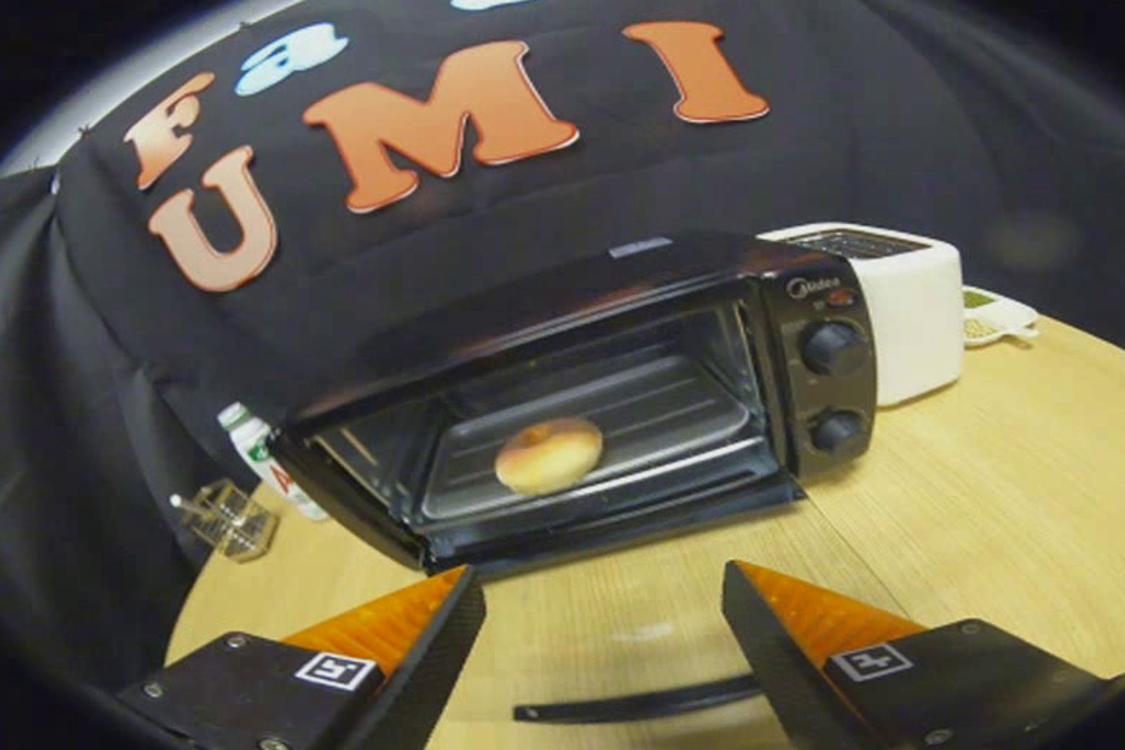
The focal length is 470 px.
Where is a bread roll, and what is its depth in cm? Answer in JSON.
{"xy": [545, 458], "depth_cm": 28.9}
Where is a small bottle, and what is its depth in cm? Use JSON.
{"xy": [249, 429], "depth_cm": 42.9}
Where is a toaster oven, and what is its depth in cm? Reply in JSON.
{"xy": [756, 418], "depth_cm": 27.3}
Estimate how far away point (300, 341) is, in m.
0.776
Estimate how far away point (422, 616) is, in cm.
11.2
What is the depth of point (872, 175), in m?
0.634
